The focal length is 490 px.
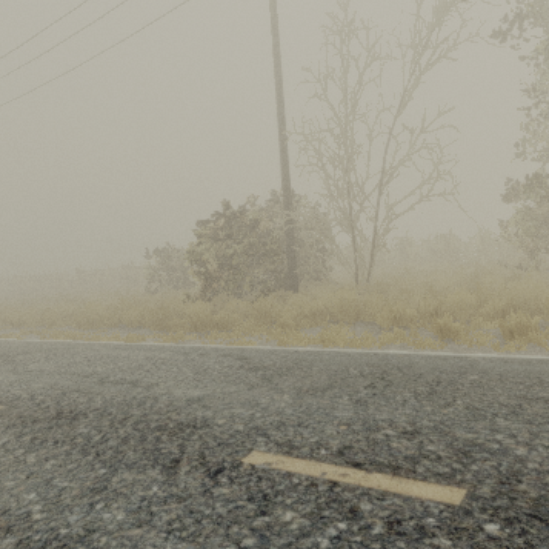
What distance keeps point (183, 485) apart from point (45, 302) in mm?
21249

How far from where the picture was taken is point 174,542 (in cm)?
264

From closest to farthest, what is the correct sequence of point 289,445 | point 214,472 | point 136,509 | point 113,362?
point 136,509
point 214,472
point 289,445
point 113,362

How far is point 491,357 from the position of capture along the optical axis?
5.84 metres

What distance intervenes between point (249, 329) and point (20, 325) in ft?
32.0

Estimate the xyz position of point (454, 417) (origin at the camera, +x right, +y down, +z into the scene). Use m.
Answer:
(1.42, 1.12, 3.86)

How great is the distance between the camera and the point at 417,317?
9938mm

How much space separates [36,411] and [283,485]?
11.2 ft

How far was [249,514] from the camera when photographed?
2811 millimetres

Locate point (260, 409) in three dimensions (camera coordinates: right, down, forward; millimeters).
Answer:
(-117, 1238, 4573)

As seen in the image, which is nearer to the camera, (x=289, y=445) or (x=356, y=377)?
(x=289, y=445)

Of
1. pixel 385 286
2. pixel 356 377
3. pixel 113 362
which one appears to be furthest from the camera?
pixel 385 286

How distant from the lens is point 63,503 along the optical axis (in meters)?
3.22

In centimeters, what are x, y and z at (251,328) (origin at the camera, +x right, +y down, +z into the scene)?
(-47, 114, 1053)

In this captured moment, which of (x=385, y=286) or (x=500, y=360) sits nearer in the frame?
(x=500, y=360)

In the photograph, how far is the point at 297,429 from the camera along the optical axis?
13.0 ft

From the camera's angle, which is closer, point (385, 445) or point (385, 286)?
point (385, 445)

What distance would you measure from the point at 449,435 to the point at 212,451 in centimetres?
173

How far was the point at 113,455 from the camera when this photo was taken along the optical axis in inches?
153

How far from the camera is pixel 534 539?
228cm

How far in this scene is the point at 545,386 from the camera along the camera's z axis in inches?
174

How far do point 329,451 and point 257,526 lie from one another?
95cm
